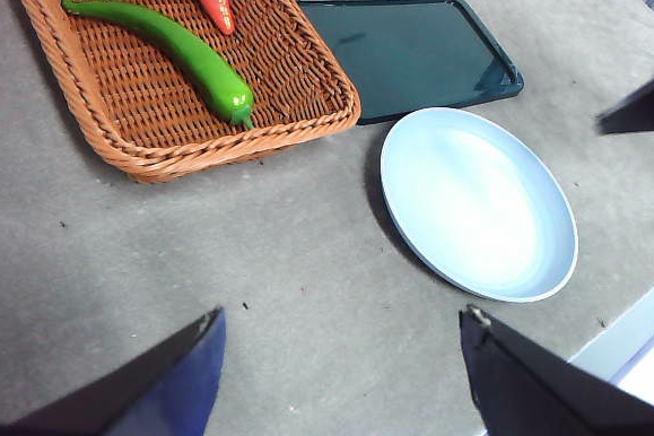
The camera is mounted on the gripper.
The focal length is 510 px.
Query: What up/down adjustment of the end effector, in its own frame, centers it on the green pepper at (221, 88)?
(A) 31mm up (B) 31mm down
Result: A
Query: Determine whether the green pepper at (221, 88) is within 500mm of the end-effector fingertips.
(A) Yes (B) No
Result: A
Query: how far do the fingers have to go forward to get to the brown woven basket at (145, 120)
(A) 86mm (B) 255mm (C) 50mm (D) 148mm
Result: B
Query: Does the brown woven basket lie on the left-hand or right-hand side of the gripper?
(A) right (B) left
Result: B
